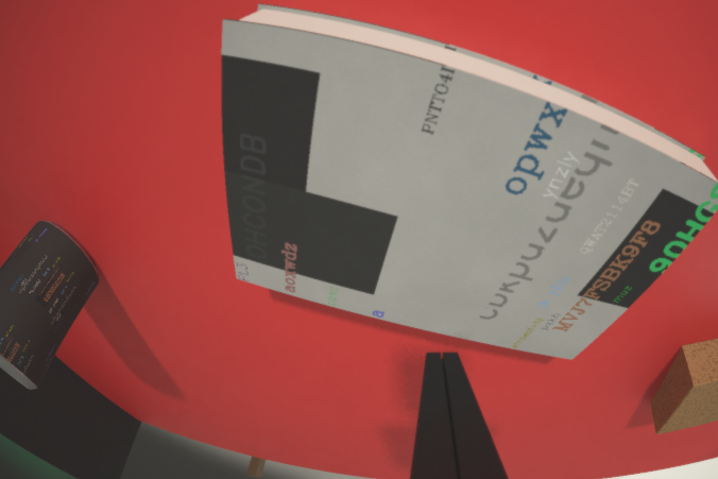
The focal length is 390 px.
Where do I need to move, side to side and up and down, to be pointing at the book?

Right by 0.2 centimeters; up by 4.4 centimeters

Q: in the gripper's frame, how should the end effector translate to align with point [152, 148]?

Left by 12.9 centimeters; up by 5.2 centimeters

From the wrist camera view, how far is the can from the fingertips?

Roughly 26.4 centimeters

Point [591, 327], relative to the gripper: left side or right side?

Right

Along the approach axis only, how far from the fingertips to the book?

Roughly 3.2 centimeters

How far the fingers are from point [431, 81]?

Roughly 8.0 centimeters

